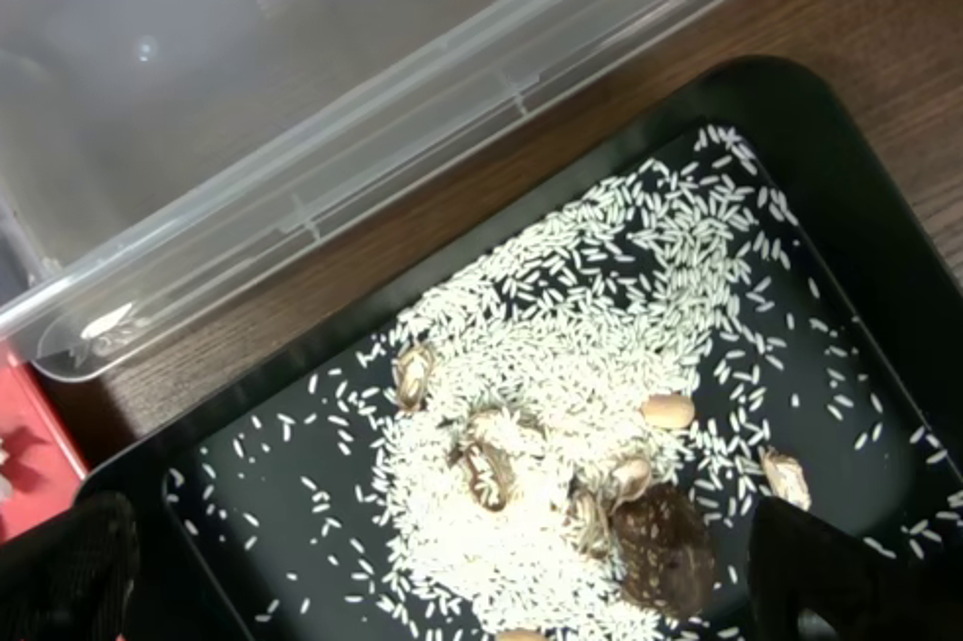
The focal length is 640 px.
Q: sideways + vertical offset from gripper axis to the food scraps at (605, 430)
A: It's 5.7 cm to the right and 6.4 cm down in the gripper's frame.
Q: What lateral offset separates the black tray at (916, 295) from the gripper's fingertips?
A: 14.0 cm to the right, more or less.
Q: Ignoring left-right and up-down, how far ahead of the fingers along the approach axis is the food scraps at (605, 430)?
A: 11.0 cm.
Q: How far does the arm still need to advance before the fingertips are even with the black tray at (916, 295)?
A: Around 9.8 cm forward.
